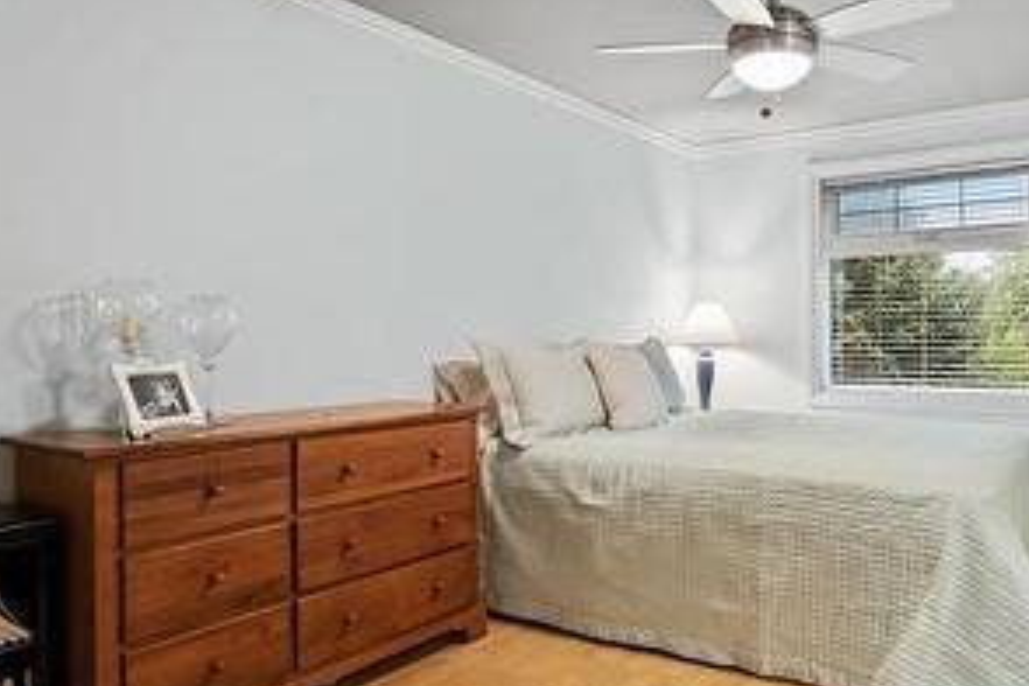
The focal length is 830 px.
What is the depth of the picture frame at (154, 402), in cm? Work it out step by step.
Opposite edges: (122, 411), (206, 412)
Real size ≈ 23.0 cm
Apparent size = sqrt((206 - 122)^2 + (412 - 411)^2) = 84 px
Depth = focal length * real size / apparent size = 830 * 23.0 / 84 = 227.3 cm
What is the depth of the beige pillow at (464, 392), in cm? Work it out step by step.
Opposite edges: (463, 358), (484, 437)
Real size ≈ 35.1 cm
Apparent size = sqrt((484 - 463)^2 + (437 - 358)^2) = 82 px
Depth = focal length * real size / apparent size = 830 * 35.1 / 82 = 355.3 cm
